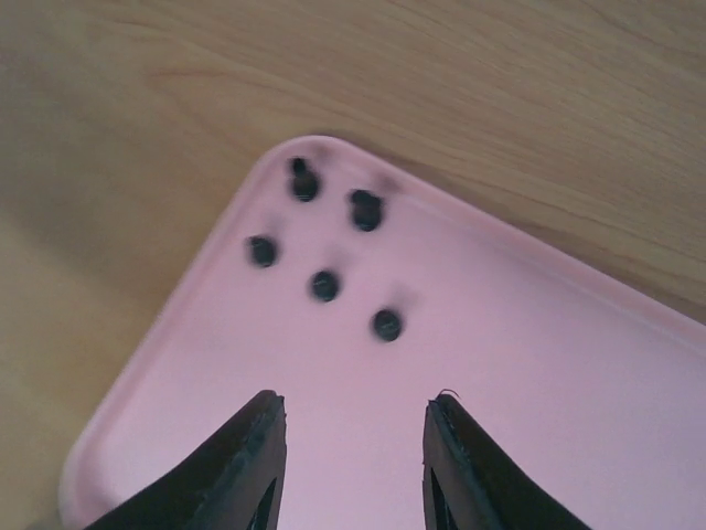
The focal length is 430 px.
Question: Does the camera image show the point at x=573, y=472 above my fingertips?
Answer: No.

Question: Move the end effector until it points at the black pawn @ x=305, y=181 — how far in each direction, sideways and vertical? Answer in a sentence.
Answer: Move 28 mm to the left and 15 mm up to align with the black pawn @ x=305, y=181.

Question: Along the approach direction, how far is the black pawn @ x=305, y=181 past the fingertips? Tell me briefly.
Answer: Roughly 140 mm.

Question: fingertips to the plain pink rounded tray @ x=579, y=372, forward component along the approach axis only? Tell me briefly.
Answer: 93 mm.

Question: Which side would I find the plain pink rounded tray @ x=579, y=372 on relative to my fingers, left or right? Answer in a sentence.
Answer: Pretty sure it's right.

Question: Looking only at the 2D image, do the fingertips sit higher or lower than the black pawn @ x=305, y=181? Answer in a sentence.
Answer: In the 2D image, the fingertips appear lower than the black pawn @ x=305, y=181.

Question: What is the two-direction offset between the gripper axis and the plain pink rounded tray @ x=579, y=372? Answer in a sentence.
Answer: The alignment correction needed for the plain pink rounded tray @ x=579, y=372 in the tool frame is 106 mm to the right and 64 mm down.

